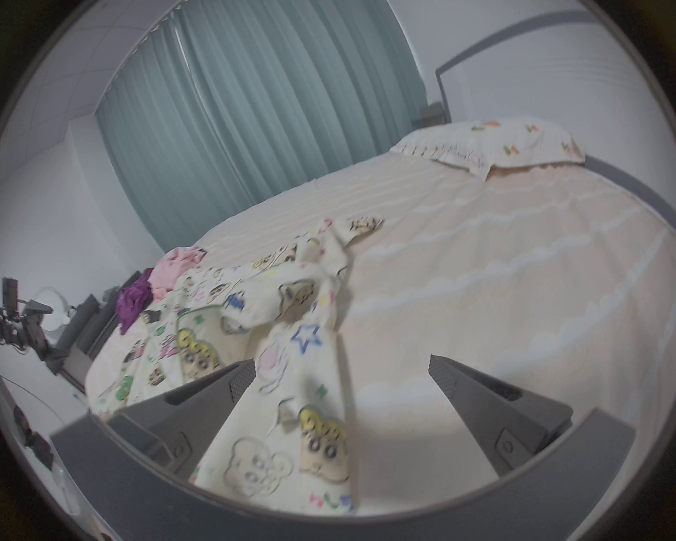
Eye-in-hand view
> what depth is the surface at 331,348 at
Around 12.3 cm.
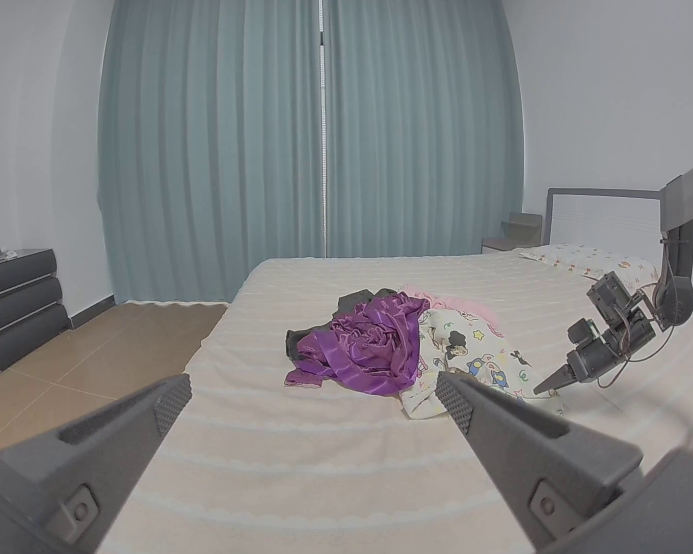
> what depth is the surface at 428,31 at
Around 141.9 cm.
